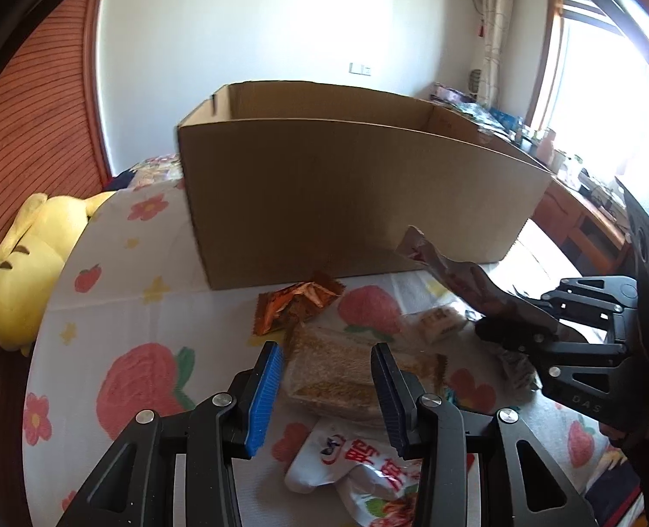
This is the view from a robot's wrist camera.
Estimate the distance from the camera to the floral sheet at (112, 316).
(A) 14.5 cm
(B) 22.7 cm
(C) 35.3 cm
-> (A) 14.5 cm
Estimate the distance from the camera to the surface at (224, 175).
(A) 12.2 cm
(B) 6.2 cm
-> (A) 12.2 cm
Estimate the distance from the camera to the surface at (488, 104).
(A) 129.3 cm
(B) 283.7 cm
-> (A) 129.3 cm
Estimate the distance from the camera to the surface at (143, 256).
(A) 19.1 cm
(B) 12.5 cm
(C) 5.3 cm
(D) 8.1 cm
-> (A) 19.1 cm
